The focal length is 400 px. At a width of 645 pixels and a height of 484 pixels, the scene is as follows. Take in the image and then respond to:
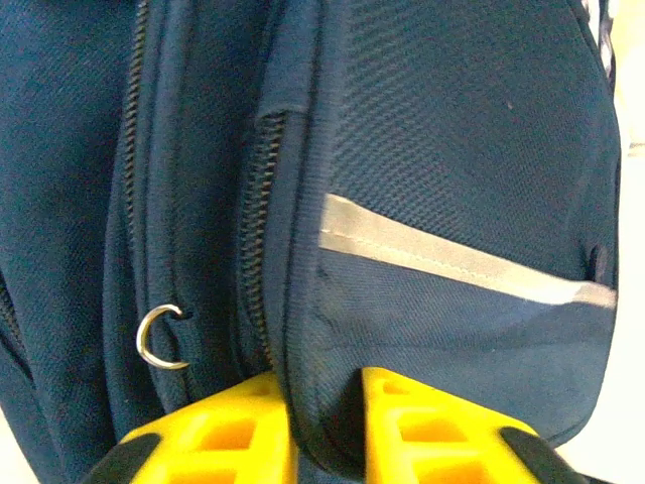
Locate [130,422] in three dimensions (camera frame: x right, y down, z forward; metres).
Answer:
(-0.047, 0.044, 0.096)

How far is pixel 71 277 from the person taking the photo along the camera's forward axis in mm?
96

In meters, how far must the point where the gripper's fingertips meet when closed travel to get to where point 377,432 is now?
0.031

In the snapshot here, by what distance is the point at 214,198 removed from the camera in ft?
0.267

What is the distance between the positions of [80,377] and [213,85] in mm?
78

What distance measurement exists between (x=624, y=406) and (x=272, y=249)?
80.7cm

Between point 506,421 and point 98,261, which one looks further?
point 98,261

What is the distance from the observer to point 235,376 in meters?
0.088

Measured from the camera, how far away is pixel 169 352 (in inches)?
3.22

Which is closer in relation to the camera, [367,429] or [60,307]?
[367,429]

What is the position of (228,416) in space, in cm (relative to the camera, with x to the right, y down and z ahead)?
(-1.7, 3.2, 7.1)

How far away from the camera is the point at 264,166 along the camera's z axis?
7.1 cm

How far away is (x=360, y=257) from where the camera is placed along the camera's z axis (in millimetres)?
88

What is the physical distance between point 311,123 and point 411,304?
59 millimetres

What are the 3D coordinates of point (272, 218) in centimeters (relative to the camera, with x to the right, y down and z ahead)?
(-0.9, -0.4, 7.2)

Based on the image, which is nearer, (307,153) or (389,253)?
(307,153)

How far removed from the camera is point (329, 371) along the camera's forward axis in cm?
7.9

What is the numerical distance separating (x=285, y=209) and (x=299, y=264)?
0.033 ft

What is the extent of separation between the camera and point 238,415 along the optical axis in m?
0.071

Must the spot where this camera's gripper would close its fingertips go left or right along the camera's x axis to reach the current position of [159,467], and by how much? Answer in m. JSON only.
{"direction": "left", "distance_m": 0.025}

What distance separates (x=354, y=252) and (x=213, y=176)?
0.110 feet

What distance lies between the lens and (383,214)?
9.3 centimetres

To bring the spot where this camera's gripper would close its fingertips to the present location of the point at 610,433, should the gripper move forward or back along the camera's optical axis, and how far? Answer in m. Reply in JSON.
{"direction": "forward", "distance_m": 0.552}

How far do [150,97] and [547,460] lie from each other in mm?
88

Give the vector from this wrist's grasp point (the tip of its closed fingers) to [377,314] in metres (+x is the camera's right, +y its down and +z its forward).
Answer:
(0.011, -0.018, 0.001)
